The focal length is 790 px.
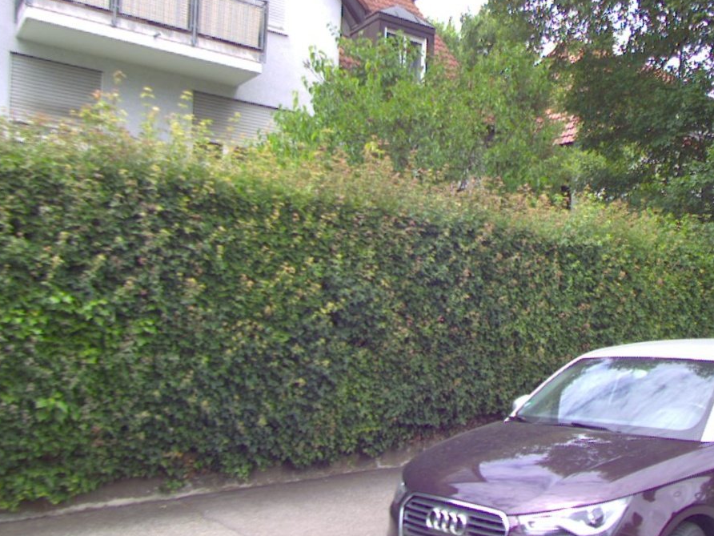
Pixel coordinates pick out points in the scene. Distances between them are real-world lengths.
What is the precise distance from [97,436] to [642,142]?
12880mm

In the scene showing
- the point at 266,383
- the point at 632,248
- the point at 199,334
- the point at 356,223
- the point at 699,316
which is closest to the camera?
the point at 199,334

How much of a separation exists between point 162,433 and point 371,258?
87.0 inches

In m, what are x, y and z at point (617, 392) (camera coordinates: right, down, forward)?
(1.54, 0.70, 4.57)

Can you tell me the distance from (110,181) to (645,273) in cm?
632

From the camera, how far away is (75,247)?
5413mm

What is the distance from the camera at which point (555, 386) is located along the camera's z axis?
16.3 ft

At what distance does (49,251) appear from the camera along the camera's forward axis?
5.30 meters

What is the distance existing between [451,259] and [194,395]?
2788mm

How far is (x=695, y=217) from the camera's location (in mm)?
11001

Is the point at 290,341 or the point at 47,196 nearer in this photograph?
the point at 47,196

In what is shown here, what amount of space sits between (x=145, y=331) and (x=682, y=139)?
11.0 meters

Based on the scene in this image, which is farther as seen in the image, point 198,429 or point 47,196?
point 198,429

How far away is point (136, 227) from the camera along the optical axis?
5683mm

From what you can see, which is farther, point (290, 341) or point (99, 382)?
point (290, 341)

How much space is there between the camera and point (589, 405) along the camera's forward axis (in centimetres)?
451

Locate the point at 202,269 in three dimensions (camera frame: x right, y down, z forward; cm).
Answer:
(-112, 2, 595)

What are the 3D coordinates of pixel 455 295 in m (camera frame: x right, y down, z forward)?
(0.93, 0.25, 7.34)

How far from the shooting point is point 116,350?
554 cm

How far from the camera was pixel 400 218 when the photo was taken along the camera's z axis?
285 inches

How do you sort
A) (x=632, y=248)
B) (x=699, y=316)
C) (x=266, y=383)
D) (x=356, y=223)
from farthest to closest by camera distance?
(x=699, y=316) > (x=632, y=248) > (x=356, y=223) > (x=266, y=383)

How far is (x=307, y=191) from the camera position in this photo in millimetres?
6569

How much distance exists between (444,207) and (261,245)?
1.90 meters
